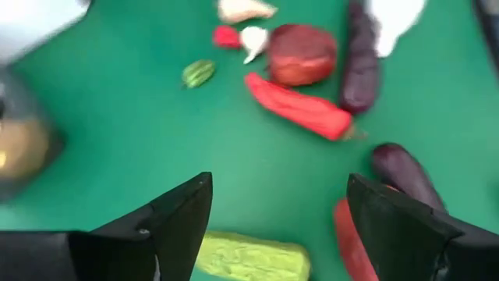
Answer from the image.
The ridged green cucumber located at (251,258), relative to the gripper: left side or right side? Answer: Left
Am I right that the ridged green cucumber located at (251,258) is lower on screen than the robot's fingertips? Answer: Yes
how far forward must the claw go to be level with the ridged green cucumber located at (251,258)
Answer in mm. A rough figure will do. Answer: Approximately 80 millimeters
